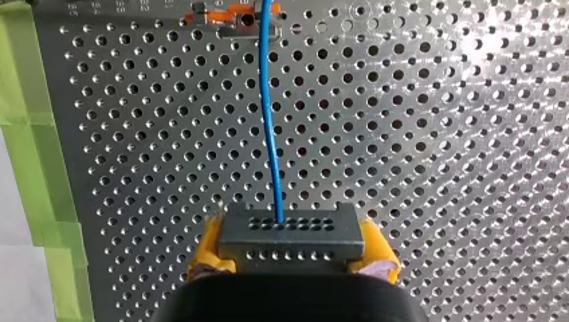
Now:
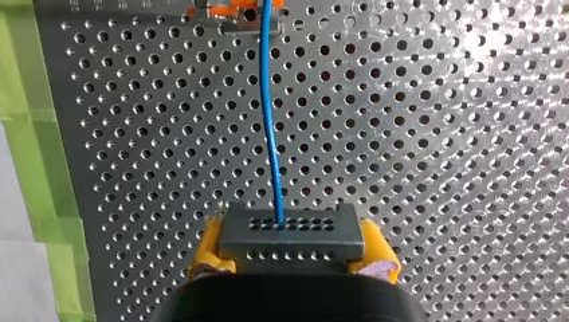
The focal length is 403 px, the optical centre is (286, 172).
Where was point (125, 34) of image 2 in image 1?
[123, 38]
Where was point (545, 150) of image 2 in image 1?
[542, 153]
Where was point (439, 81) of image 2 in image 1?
[436, 84]
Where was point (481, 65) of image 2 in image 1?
[478, 68]
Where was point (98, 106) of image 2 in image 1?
[97, 110]
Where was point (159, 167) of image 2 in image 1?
[157, 170]
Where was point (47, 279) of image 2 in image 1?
[45, 283]
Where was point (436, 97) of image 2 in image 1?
[434, 100]
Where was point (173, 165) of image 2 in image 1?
[172, 169]
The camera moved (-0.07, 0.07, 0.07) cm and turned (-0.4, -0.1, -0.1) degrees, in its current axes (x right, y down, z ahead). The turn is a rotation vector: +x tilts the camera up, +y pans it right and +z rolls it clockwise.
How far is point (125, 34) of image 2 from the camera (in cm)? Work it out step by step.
Match in image 1: (123, 38)
Lens distortion: small
Corrected for the turn = (123, 38) rotated by (0.4, 0.1, 0.1) degrees = (124, 35)
Parallax in x = 124 - 125 = -1 px, too small to triangulate
Depth by eye: about 33.2 cm
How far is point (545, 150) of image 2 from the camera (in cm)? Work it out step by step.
Match in image 1: (542, 153)
Lens distortion: small
Corrected for the turn = (542, 153) rotated by (0.4, 0.1, 0.1) degrees = (543, 151)
Parallax in x = 543 - 545 = -2 px, too small to triangulate
Depth by eye: about 33.7 cm
